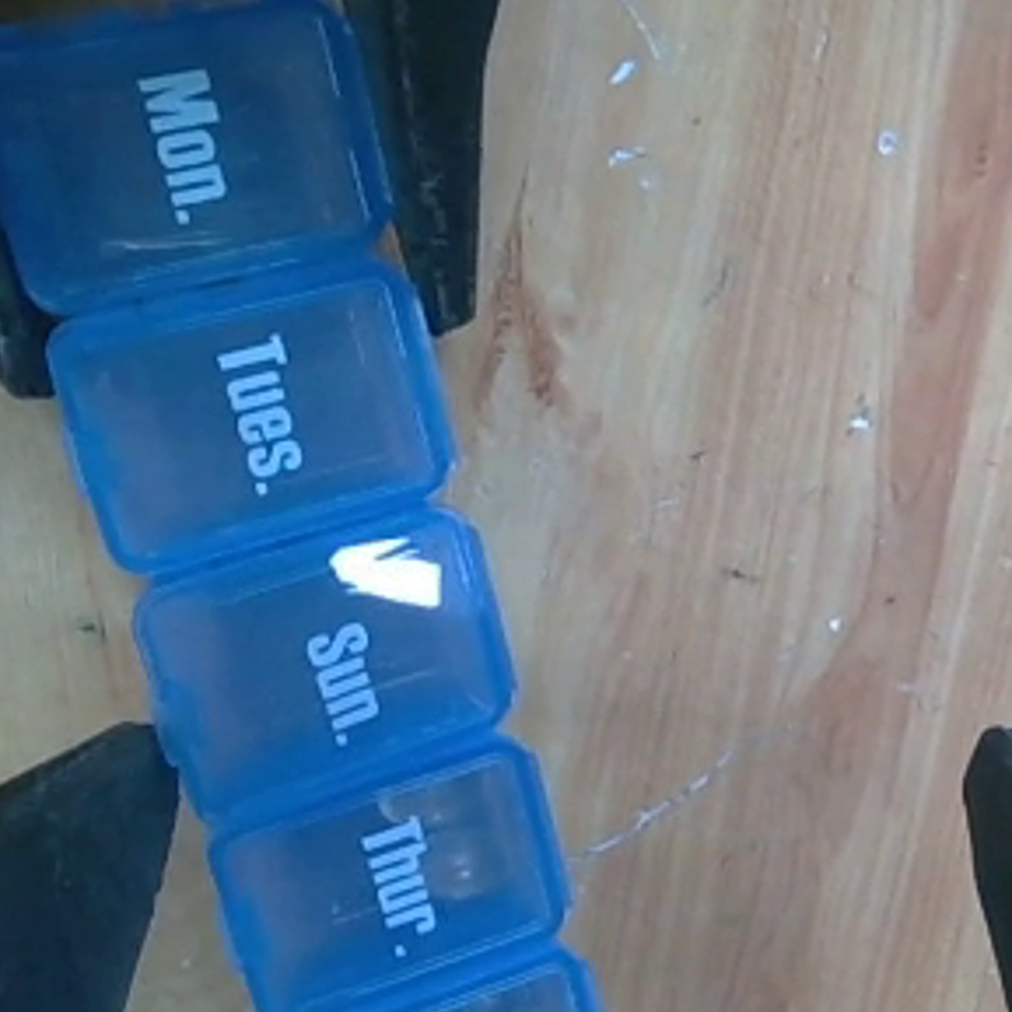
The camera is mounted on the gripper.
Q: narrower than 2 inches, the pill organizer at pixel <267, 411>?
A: Yes.
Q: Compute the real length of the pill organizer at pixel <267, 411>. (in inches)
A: 1.5
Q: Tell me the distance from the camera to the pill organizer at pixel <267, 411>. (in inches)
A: 5.8
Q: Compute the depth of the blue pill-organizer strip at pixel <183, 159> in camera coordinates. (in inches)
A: 5.5
